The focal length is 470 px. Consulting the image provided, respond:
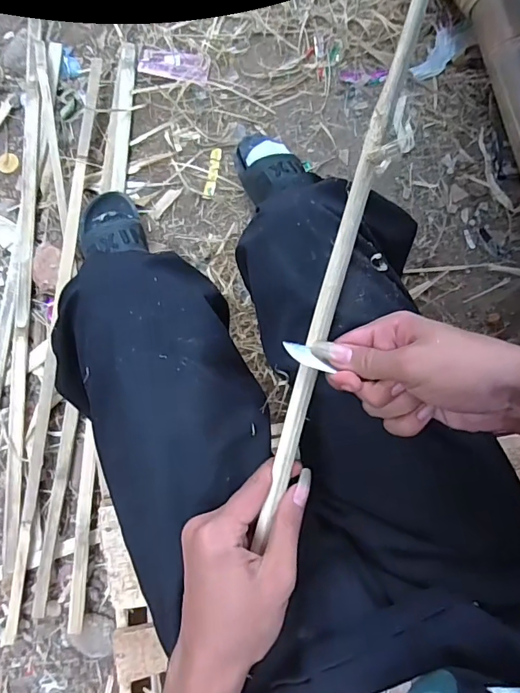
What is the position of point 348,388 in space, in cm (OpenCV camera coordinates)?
(5.8, 2.8, 30.5)

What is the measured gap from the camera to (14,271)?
79.8 cm

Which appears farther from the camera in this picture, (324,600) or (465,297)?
(465,297)

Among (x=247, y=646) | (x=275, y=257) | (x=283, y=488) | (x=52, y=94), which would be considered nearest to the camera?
(x=247, y=646)

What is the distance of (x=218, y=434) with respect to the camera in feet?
1.138

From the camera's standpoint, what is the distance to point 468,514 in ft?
1.089

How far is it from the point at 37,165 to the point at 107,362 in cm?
62.9

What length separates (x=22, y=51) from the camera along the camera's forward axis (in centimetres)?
82.4

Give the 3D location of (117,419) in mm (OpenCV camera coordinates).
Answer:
(-103, 53, 339)

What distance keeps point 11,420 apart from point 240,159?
1.906 feet

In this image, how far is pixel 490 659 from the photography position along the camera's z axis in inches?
11.12

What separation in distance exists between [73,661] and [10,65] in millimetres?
1032

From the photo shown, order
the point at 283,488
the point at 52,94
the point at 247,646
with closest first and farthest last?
the point at 247,646 < the point at 283,488 < the point at 52,94

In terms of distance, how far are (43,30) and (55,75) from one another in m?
0.083

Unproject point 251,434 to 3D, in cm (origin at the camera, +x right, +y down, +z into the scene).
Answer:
(-0.6, 6.9, 37.1)

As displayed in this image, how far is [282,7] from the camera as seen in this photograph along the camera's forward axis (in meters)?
0.832

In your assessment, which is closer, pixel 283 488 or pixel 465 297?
pixel 283 488

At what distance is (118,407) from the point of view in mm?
337

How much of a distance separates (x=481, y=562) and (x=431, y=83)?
81.2 centimetres

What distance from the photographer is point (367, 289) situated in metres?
0.352

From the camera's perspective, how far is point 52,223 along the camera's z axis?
2.689 feet

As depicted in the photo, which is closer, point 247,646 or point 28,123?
point 247,646

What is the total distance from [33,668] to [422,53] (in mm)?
1246
